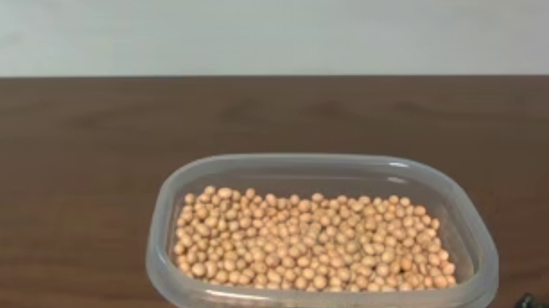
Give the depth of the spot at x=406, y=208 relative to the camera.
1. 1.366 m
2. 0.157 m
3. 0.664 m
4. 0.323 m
4. 0.323 m
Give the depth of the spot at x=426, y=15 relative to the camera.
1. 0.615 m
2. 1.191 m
1. 0.615 m
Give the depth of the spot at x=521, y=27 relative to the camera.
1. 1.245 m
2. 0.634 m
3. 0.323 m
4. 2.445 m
2. 0.634 m
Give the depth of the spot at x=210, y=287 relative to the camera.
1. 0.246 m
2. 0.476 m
1. 0.246 m
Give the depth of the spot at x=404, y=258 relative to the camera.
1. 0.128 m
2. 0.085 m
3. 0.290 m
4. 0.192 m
3. 0.290 m
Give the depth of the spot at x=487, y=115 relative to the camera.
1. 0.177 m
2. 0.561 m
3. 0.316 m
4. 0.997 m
2. 0.561 m
